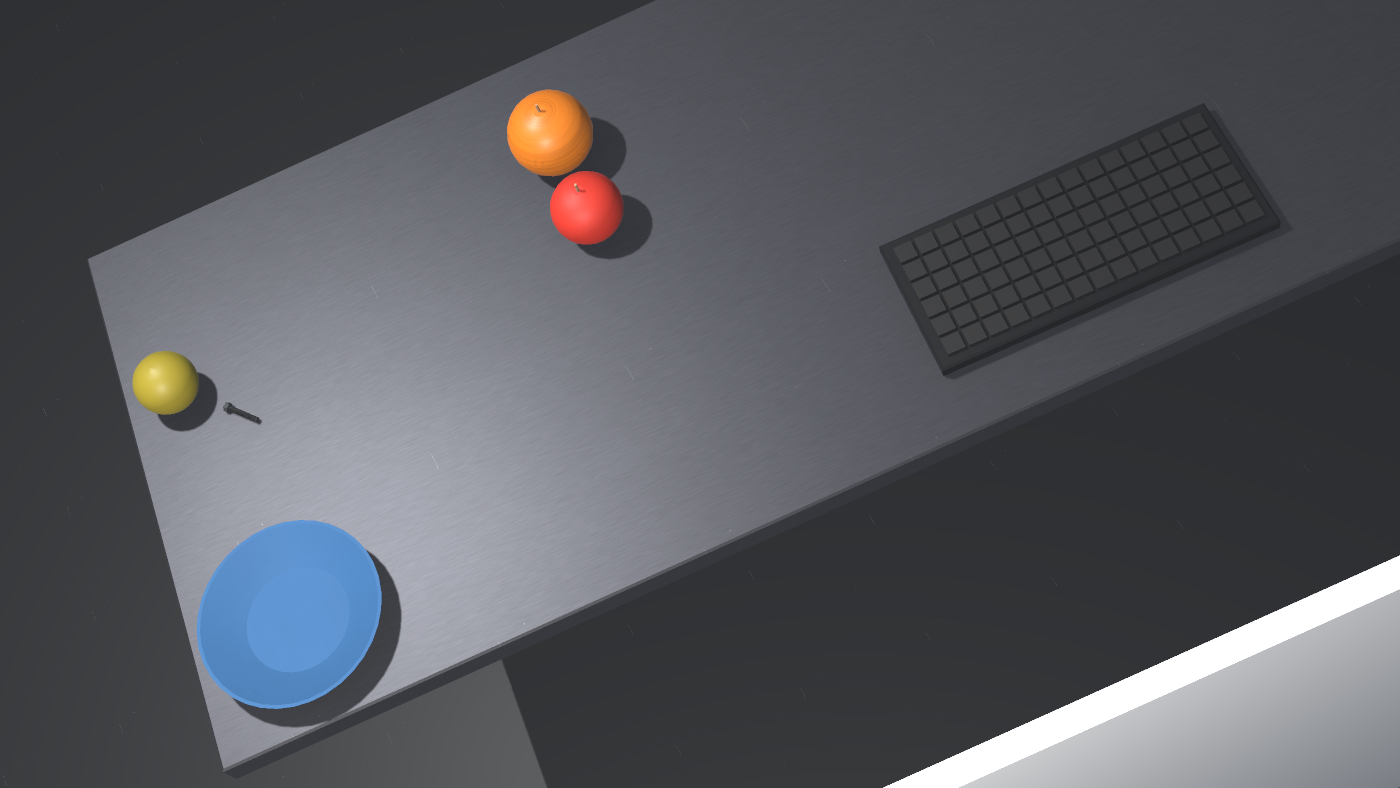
sensor-to-point (1240, 11) distance (feet): 5.0
sensor-to-plate at (289, 614) distance (feet): 4.8
sensor-to-ball at (165, 382) distance (feet): 5.0
sensor-to-keyboard at (1077, 238) distance (feet): 4.7
sensor-to-point (540, 285) distance (feet): 5.1
